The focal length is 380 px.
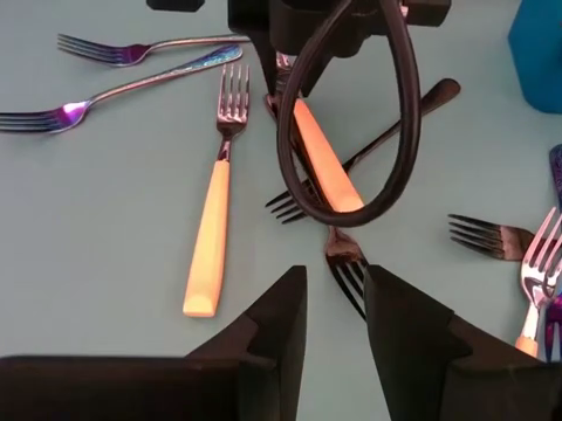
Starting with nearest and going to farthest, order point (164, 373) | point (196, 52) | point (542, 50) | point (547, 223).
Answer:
point (164, 373)
point (547, 223)
point (542, 50)
point (196, 52)

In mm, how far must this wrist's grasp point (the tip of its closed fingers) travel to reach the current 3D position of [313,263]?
137

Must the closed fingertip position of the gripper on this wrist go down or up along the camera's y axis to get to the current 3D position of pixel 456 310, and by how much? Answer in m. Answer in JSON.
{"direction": "down", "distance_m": 0.042}

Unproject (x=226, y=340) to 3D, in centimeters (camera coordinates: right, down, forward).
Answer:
(-0.9, 2.2, 6.3)

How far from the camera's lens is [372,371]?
0.698 ft

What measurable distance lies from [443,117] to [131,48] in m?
0.274

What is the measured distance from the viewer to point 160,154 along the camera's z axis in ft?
0.944

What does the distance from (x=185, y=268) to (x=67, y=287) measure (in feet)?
0.238

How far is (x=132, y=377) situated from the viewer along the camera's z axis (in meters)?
0.036

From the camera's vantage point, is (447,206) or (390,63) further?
(390,63)

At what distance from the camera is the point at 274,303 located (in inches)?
3.10

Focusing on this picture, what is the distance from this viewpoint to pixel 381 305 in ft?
0.283

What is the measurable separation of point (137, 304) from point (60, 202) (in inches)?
3.84

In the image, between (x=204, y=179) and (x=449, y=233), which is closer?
(x=449, y=233)

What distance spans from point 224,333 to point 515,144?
0.307 m

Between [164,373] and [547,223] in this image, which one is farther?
[547,223]

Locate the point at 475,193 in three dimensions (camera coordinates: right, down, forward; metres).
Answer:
(0.142, -0.012, 0.269)

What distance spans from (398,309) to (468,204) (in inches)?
8.68

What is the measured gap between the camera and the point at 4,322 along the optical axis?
229 mm

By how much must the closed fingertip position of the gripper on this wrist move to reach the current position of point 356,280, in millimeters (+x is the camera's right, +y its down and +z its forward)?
(32, 24, 128)

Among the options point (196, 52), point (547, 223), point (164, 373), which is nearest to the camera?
point (164, 373)

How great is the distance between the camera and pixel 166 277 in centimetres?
24.2

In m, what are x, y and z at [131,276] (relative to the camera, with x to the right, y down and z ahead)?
(-0.094, 0.042, 0.242)

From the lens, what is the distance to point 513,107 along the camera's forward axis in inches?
12.19

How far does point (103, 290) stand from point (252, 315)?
19.7cm

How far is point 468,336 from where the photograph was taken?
6.4cm

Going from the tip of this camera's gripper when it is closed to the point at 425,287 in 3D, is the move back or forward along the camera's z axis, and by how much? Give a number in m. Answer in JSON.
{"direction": "forward", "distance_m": 0.128}
